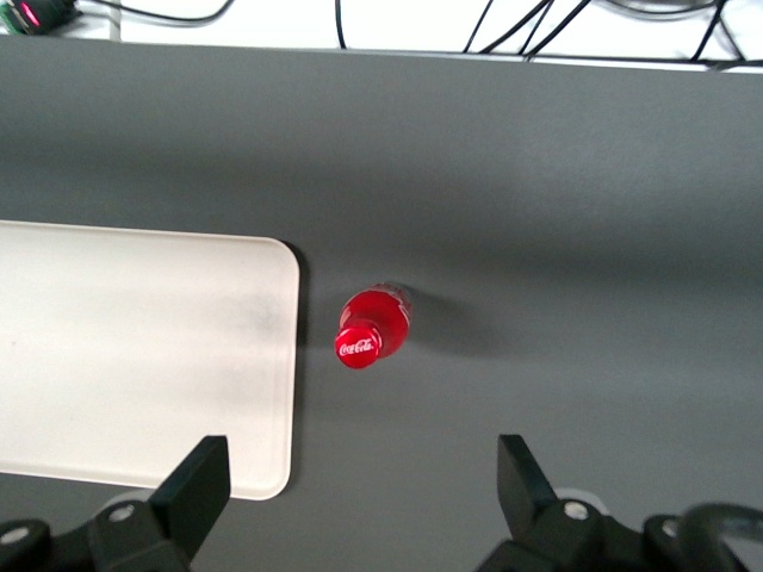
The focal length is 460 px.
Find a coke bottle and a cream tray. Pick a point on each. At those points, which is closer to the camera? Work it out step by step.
Coke bottle: pixel (371, 328), depth ~ 27.4 cm
Cream tray: pixel (131, 344), depth ~ 47.2 cm
Comparison: 27.4 < 47.2
Answer: coke bottle
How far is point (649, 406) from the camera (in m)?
0.439
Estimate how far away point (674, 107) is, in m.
0.417
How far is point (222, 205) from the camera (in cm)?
45.4
